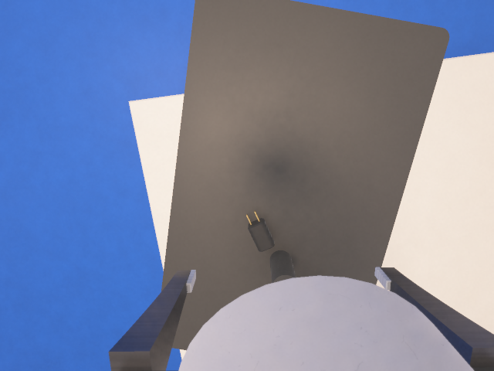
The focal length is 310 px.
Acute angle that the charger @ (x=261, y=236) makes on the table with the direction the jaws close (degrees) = 66°
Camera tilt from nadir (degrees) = 13°
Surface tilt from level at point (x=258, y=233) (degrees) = 0°
